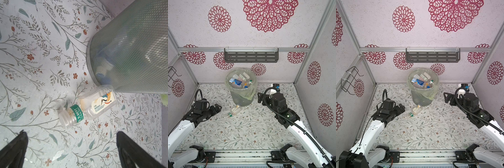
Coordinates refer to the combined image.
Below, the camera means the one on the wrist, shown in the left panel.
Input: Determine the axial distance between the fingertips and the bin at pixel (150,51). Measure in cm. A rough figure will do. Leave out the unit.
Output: 12
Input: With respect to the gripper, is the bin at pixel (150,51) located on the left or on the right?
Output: right
